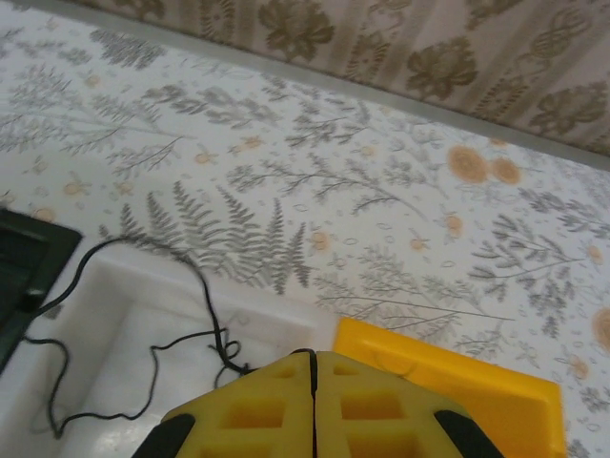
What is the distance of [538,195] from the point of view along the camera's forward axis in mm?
343

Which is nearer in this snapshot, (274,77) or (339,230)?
(339,230)

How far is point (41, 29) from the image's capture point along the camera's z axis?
0.966 feet

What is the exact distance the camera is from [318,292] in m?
0.258

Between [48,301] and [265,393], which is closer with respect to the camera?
[265,393]

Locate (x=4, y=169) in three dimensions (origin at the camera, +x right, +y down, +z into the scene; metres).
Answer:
(-0.201, -0.039, 0.244)

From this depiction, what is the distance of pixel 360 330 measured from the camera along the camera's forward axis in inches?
6.76

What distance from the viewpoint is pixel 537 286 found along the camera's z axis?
11.86 inches

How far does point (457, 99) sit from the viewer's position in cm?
37.8

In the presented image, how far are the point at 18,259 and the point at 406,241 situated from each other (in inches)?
9.49

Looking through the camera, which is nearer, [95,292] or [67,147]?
[95,292]

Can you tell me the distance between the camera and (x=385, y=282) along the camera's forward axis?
273 millimetres

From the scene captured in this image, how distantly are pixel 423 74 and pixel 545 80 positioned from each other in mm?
112

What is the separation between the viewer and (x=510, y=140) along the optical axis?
1.213 feet

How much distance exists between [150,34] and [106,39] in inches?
1.43

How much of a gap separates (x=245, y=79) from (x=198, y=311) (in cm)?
20.6

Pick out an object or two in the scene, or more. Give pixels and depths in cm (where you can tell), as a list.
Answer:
- white bin (224, 291): 16.9 cm
- very thin black cable (154, 369)

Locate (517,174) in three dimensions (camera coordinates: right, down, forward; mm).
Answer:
(197, -51, 348)
